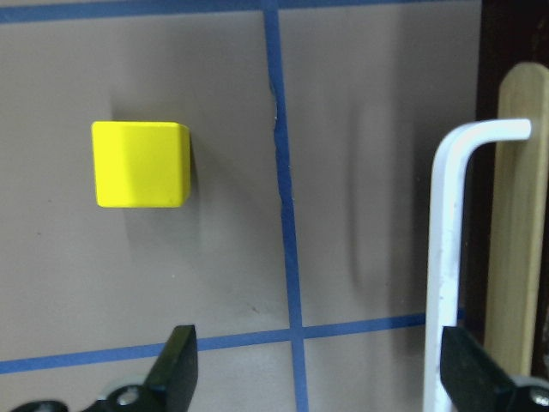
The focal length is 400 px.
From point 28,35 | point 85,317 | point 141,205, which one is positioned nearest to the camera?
point 141,205

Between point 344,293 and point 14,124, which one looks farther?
point 344,293

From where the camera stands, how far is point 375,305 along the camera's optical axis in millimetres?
320

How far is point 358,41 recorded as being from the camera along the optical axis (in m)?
0.277

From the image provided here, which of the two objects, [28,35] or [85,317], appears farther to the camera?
[85,317]

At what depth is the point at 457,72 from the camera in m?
0.290

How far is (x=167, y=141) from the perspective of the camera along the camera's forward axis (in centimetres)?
22.4

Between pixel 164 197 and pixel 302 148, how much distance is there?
10.7cm

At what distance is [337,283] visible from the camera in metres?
0.313

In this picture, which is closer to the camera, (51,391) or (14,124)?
(14,124)

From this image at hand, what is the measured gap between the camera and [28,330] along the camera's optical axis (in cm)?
29.0

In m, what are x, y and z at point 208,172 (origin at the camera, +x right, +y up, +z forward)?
(-0.051, 0.023, 0.283)

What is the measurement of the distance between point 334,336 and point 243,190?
140 millimetres

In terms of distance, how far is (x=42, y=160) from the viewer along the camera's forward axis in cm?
26.7

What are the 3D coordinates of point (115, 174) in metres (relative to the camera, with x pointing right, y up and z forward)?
(-0.092, 0.017, 0.223)

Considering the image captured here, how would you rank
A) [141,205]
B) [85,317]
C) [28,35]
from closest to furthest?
[141,205] < [28,35] < [85,317]

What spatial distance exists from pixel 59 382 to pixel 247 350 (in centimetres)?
14.3

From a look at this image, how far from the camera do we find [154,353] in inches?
12.08

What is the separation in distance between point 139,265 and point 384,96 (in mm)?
215

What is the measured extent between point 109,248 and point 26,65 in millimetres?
130

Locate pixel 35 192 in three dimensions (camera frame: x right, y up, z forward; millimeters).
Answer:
(-166, 8, 270)

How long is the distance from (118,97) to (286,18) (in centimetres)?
12.3

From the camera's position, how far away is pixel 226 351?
31.3cm
